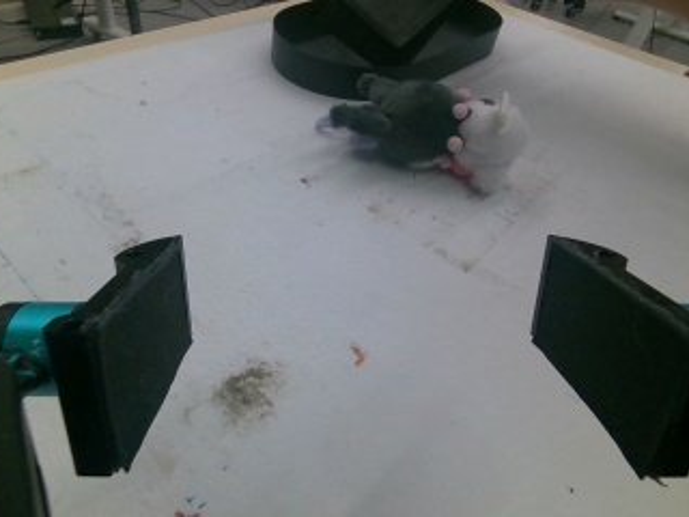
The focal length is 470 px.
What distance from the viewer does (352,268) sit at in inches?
10.46

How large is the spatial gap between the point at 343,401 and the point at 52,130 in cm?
28.1

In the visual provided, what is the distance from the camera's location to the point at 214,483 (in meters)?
0.17

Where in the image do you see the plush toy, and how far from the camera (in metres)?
[429, 121], 0.316 metres

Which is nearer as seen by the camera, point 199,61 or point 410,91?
point 410,91

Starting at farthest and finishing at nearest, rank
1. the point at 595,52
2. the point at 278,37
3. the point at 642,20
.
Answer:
the point at 642,20
the point at 595,52
the point at 278,37

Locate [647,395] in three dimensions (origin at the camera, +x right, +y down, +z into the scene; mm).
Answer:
(48, 22, 76)

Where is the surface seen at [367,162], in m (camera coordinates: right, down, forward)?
(0.016, -0.070, 0.343)

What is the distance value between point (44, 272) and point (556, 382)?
26.2 centimetres

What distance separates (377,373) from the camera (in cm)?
21.9

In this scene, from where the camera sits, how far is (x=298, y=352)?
0.22 metres

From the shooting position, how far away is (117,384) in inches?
2.77

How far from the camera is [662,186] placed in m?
0.38

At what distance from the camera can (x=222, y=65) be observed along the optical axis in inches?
16.79

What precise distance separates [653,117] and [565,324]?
1.581 feet

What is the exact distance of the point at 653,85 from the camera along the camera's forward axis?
1.755 ft

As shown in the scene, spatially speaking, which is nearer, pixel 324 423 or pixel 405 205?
pixel 324 423

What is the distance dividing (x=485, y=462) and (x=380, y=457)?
0.147ft
